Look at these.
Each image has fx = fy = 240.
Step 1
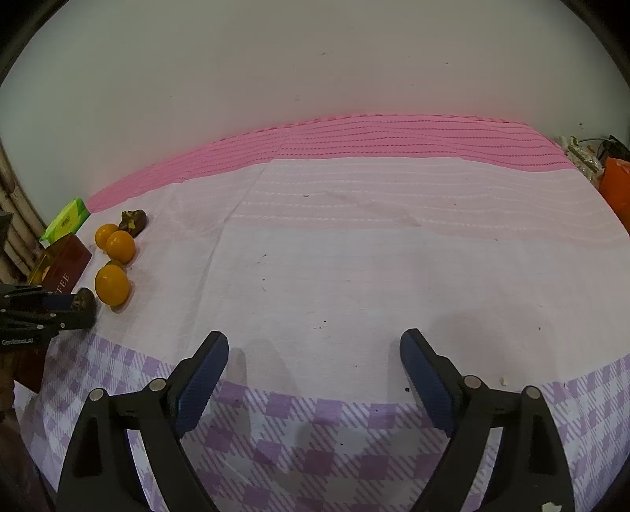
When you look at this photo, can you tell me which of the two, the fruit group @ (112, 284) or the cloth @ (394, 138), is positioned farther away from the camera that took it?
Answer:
the cloth
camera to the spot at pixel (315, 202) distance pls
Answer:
~22.5 centimetres
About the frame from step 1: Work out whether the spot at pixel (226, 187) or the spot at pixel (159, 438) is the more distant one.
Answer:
the spot at pixel (226, 187)
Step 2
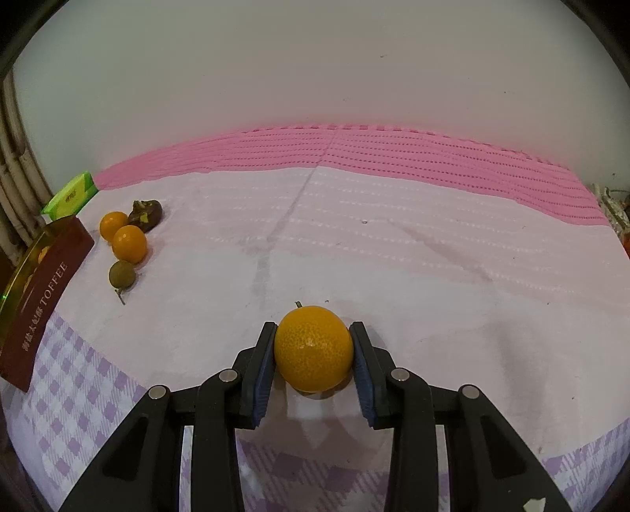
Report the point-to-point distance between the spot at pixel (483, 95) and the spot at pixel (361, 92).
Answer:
~21.9 centimetres
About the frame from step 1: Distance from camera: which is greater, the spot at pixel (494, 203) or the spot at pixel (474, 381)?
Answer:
the spot at pixel (494, 203)
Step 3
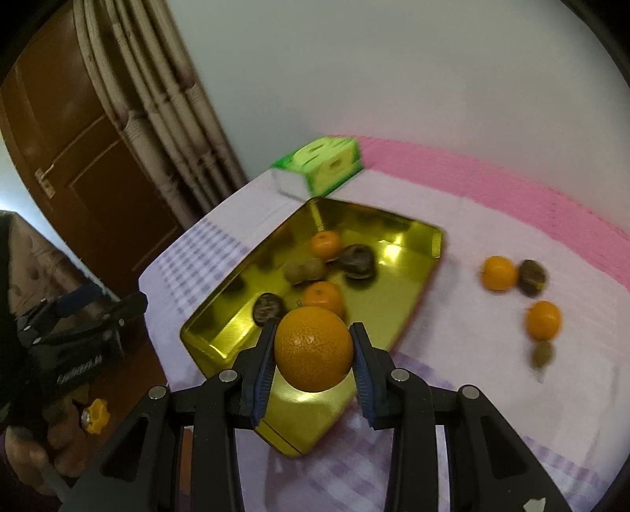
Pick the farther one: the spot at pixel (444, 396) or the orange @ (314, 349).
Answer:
the orange @ (314, 349)
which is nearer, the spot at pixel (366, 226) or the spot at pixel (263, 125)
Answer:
the spot at pixel (366, 226)
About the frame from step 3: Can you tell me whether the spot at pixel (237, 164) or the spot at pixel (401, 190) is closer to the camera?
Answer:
the spot at pixel (401, 190)
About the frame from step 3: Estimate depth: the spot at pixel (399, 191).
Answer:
~38.1 centimetres
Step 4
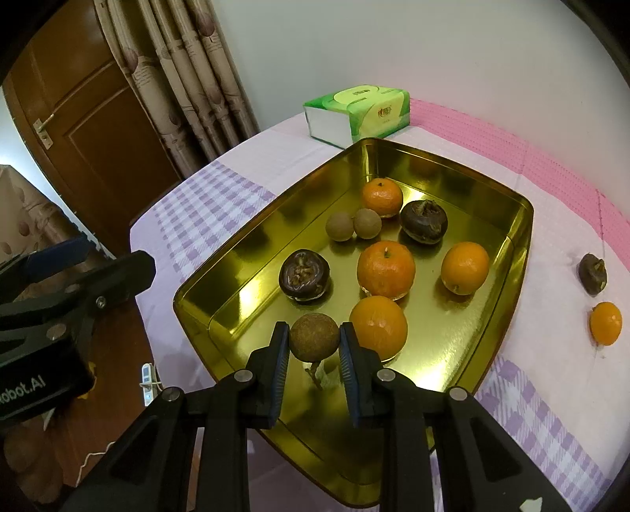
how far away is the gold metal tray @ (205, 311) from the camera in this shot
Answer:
~19.4 centimetres
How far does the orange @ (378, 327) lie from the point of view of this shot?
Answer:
~13.9 centimetres
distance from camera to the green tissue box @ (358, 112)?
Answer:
~27.4 centimetres
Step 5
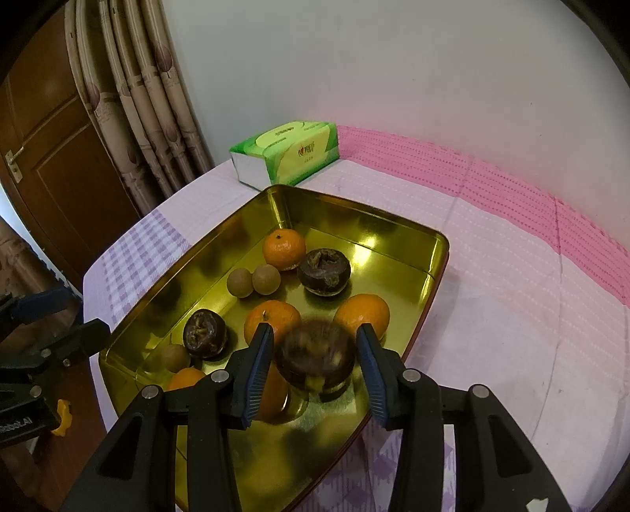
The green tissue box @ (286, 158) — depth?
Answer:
~31.1 centimetres
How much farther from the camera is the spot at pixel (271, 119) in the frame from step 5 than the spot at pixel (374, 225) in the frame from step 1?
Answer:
43.8 centimetres
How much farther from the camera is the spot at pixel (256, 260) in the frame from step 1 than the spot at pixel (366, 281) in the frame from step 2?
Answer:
2.5 centimetres
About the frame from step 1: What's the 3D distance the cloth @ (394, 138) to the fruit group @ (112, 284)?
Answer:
~39.3 centimetres
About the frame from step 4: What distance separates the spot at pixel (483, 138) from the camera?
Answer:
~30.8 centimetres
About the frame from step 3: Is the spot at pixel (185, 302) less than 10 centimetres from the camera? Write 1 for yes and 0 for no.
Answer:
0
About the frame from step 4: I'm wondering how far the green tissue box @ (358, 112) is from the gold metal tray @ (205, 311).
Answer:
~30.0 centimetres
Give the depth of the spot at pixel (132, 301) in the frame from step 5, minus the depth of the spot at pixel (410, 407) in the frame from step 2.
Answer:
18.8 centimetres
